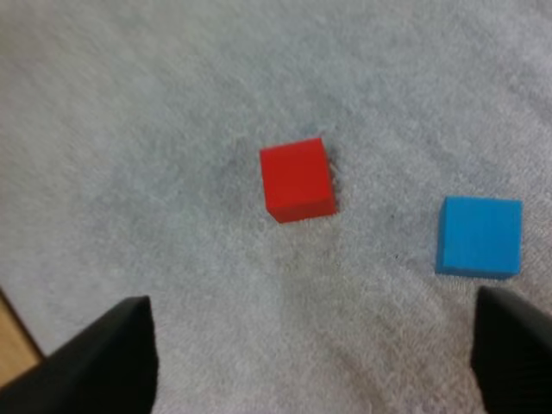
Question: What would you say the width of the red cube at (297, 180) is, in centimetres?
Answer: 4 centimetres

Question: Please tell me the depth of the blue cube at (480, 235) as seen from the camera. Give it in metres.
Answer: 0.27 metres

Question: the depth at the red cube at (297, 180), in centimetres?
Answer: 30 centimetres

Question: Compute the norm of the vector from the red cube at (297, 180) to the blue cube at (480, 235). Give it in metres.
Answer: 0.10 metres

